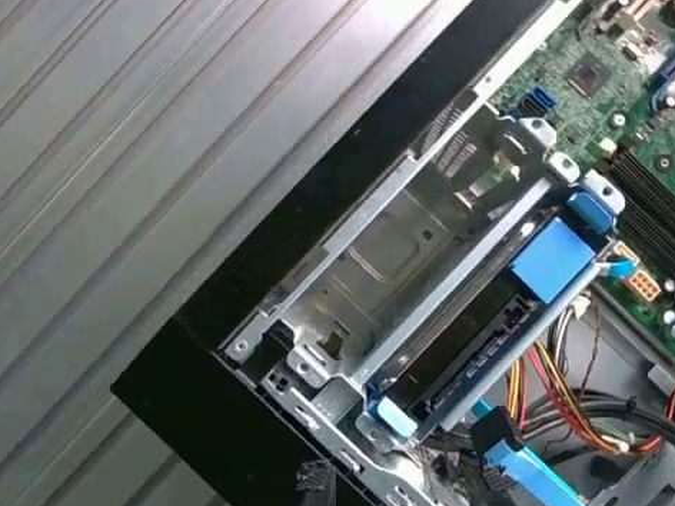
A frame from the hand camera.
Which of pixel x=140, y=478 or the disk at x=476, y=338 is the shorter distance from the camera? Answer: The disk at x=476, y=338 is closest.
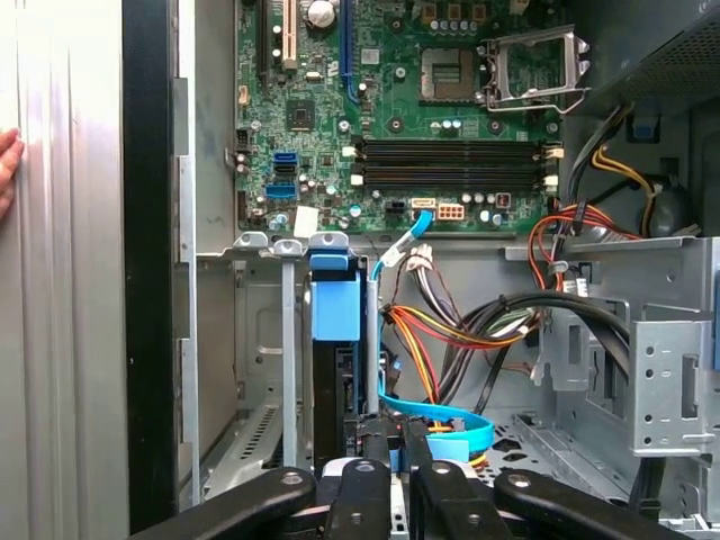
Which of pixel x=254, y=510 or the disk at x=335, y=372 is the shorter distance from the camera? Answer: Pixel x=254, y=510 is closest.
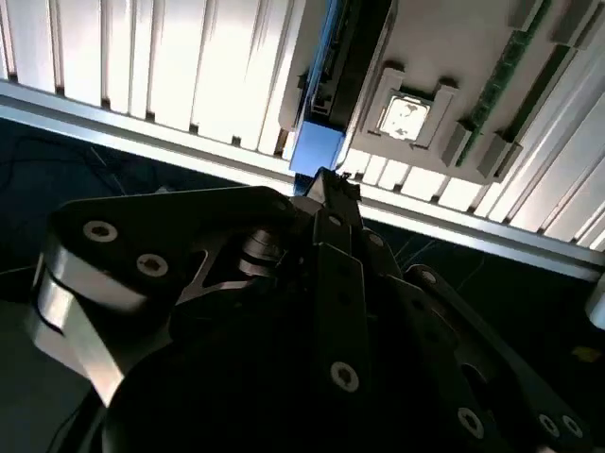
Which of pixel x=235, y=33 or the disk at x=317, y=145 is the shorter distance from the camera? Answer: The disk at x=317, y=145 is closest.
